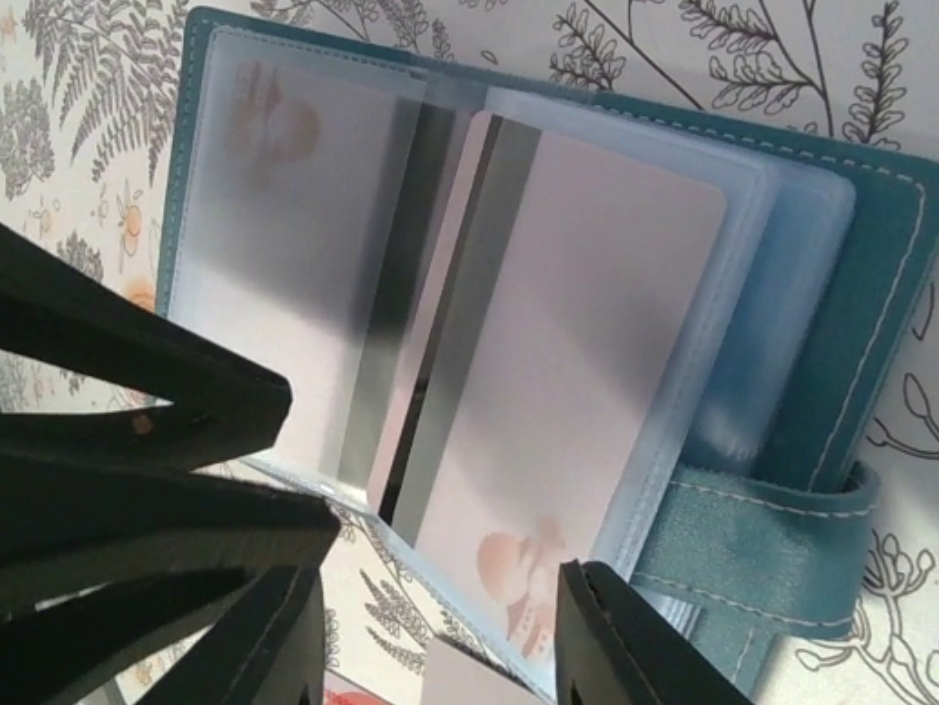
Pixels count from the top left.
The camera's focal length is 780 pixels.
the small blue folding card holder at 760,533 depth (from camera) = 4 inches.
left or right the small blue folding card holder at 760,533 = Right.
